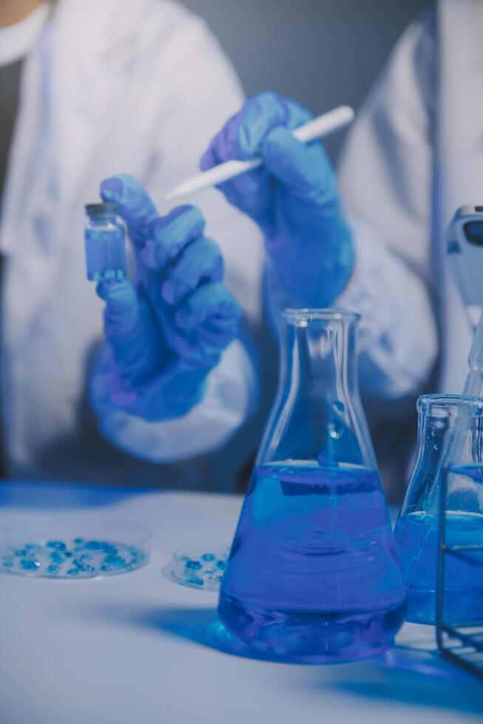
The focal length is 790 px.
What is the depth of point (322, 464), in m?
0.487
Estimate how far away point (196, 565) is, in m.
0.693
